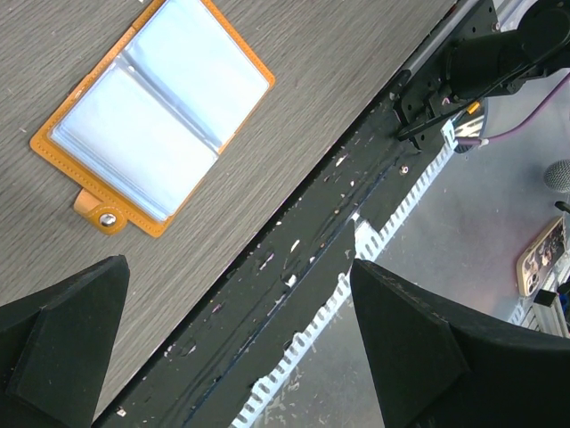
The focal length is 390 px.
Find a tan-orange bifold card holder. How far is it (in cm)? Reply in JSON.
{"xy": [101, 138], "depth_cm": 24.3}
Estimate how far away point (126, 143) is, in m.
0.252
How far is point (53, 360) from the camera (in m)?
0.091
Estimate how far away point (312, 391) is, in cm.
39.7
